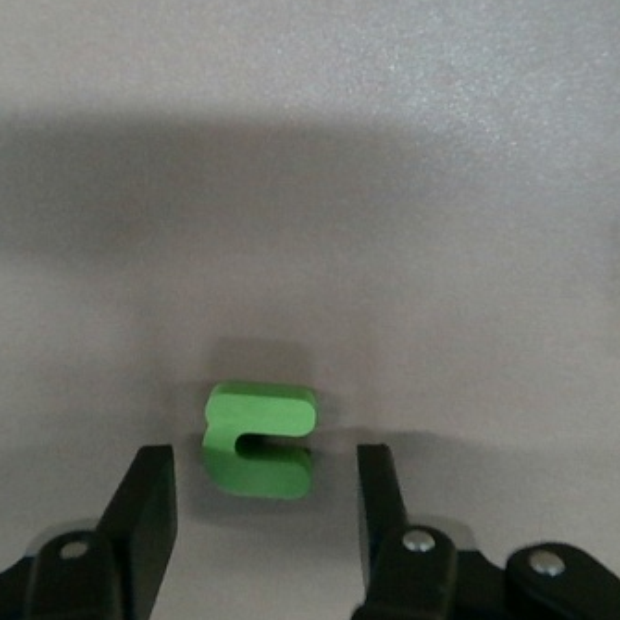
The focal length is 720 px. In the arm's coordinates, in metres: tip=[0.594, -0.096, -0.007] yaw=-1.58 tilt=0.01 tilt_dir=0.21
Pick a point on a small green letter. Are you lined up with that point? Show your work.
Small green letter: at (243, 411)
Where the gripper would land: (263, 480)
Error right in the image ≈ -0.003 m
Error up in the image ≈ 0.020 m
Image right, in the arm's axes = (cos(yaw), sin(yaw)) = (cos(-1.58), sin(-1.58)) = (-0.009, -1.000)
Image up, in the arm's axes = (-sin(yaw), cos(yaw)) = (1.000, -0.009)
Move = error right × image right + error up × image up = -0.003 × (-0.009, -1.000) + 0.020 × (1.000, -0.009) = (0.020, 0.003) m
Goal = tip + move = (0.594, -0.096) + (0.020, 0.003) = (0.614, -0.093) m
Length of the move = √(0.020² + 0.003²) = 0.02022 m
Lined up (within 0.02 m)? 0.02022 ≥ 0.02, so no
